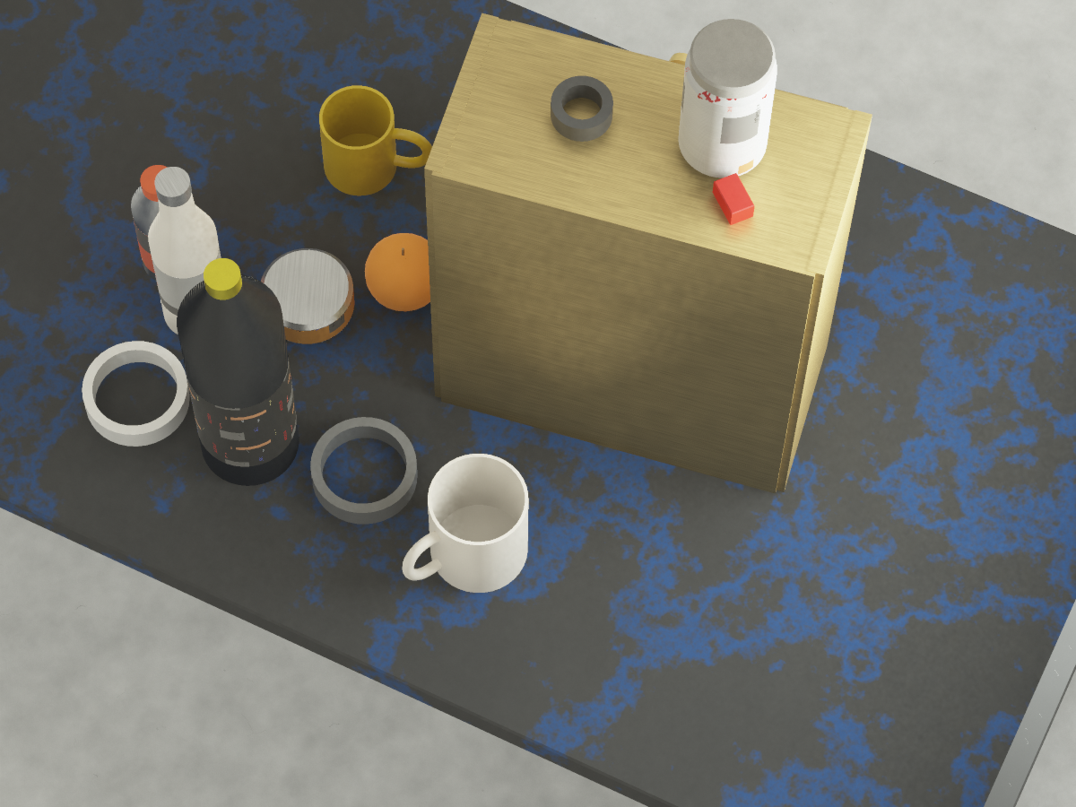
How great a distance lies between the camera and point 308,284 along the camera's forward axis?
2869mm

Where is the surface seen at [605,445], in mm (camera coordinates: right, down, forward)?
(61, 37, 2835)

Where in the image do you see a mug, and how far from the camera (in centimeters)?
(363, 141), 297.3 centimeters

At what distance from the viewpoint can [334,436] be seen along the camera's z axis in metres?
2.814

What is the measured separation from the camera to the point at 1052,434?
2.848 m

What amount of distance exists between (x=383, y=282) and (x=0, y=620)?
0.975 meters

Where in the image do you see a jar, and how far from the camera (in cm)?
(727, 98), 239.1 cm

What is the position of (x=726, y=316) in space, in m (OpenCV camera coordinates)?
(0.152, -0.071, 2.557)

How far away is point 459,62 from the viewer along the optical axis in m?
3.018

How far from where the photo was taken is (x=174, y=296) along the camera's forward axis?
281.4cm

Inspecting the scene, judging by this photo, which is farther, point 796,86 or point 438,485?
point 796,86

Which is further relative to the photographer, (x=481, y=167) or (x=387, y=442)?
(x=387, y=442)

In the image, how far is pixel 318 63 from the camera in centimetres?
301.6

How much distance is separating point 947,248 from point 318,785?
3.408 feet

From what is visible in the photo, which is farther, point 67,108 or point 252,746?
point 252,746

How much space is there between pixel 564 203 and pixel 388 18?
2.017 ft

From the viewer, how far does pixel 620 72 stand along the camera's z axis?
2.541 meters

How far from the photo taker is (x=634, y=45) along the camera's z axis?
397.5 cm

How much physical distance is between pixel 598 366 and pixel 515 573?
20.6cm
